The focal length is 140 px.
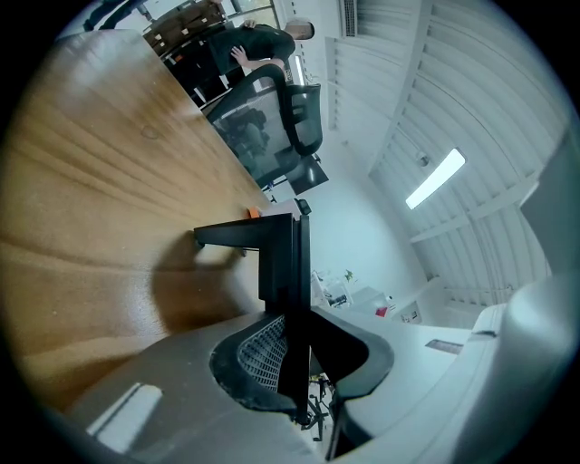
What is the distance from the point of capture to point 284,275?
0.09 m

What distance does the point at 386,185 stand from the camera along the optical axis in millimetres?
2357

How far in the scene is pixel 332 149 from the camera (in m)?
2.80

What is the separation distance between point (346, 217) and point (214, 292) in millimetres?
2463

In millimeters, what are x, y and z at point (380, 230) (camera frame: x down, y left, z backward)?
(-41, -1557, -2183)

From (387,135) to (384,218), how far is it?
1416 millimetres

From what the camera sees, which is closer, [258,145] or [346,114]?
[258,145]

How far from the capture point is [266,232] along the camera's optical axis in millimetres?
97

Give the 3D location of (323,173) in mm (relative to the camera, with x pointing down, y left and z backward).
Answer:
(-1088, -583, -2354)

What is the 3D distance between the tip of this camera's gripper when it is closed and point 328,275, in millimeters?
1718

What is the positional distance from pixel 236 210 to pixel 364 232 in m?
2.39

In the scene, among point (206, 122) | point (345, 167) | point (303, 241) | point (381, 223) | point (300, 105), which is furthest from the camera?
point (345, 167)

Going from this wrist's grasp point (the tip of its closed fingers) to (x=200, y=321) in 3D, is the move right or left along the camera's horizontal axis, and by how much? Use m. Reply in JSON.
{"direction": "left", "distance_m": 0.075}

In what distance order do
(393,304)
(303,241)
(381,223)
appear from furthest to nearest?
(381,223)
(393,304)
(303,241)

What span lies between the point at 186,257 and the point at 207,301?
1.57 inches

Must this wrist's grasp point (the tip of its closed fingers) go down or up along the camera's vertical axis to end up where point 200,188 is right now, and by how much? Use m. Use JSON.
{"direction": "up", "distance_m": 0.111}

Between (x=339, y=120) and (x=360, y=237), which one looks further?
(x=339, y=120)

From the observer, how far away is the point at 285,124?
1.515 ft

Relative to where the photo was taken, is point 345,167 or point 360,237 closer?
point 360,237

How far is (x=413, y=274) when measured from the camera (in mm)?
1897

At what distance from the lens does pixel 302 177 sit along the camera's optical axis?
2375 millimetres

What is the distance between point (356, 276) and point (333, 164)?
2.27m

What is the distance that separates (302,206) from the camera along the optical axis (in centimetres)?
237.0

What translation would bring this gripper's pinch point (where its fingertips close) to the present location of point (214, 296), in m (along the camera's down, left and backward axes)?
(0.002, 0.076, 0.006)

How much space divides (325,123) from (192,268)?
13.958ft

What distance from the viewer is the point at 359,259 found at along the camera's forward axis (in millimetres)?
2103

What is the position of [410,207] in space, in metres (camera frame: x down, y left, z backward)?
(-0.357, -1.696, -1.580)
